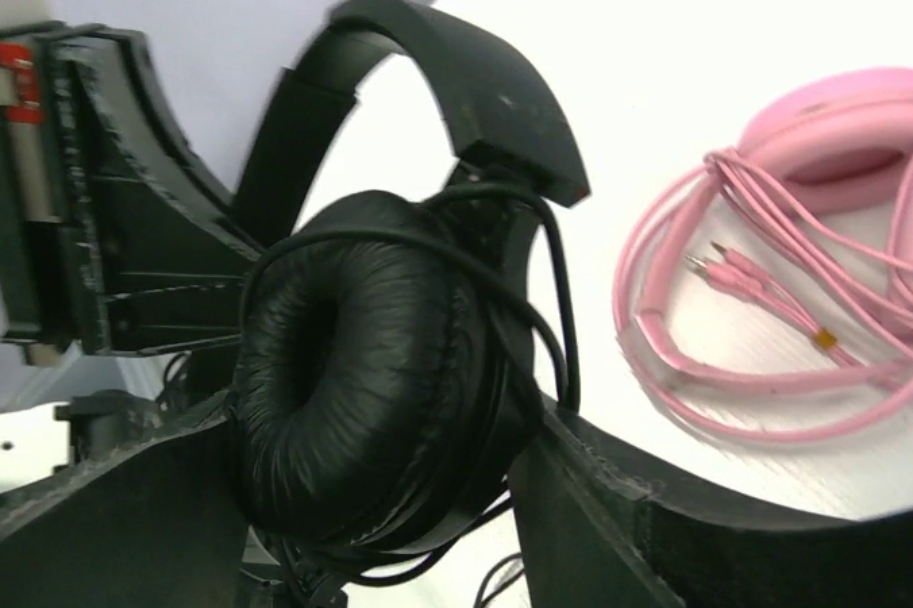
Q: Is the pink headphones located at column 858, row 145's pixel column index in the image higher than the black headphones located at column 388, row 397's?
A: yes
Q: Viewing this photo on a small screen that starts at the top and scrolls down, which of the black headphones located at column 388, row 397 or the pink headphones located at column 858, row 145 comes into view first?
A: the pink headphones
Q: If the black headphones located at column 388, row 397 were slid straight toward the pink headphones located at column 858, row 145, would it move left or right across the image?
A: right
